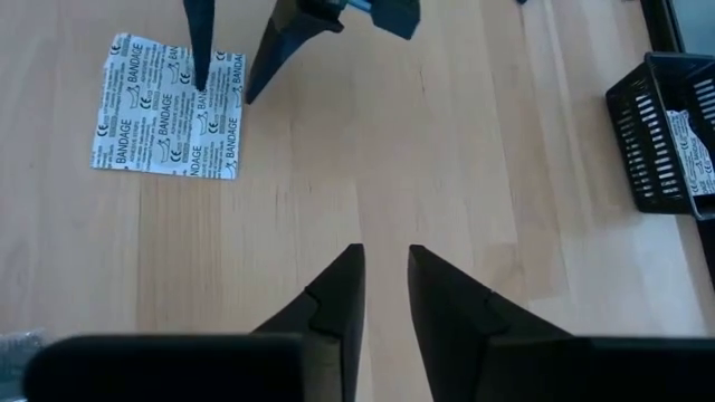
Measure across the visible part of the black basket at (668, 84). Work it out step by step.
Physical span ≈ 14.8 cm
Edge pixels: (660, 53), (660, 212)
Apparent span = 212 − 53 = 159 px
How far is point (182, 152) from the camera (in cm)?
23.4
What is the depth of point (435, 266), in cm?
8.9
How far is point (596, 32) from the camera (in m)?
0.40
